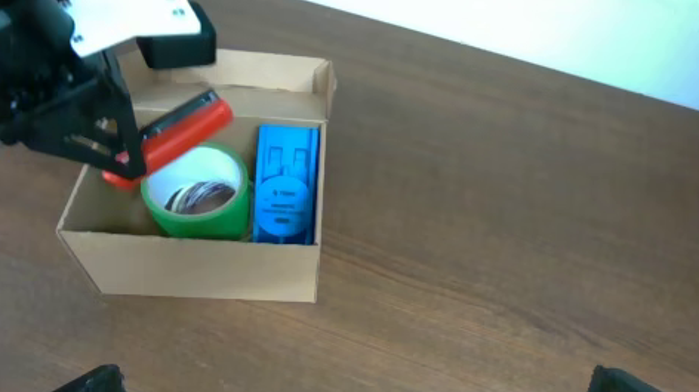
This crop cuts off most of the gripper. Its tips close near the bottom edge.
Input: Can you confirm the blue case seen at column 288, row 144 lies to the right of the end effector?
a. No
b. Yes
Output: a
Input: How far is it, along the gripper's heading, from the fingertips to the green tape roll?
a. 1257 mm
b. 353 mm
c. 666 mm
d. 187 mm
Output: b
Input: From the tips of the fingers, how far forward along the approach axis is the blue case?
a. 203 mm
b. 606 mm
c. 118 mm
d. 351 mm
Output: d
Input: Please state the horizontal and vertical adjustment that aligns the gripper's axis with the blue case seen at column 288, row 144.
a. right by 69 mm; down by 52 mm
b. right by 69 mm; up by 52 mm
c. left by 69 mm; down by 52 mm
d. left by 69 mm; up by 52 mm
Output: c
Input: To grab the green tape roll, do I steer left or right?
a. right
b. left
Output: b
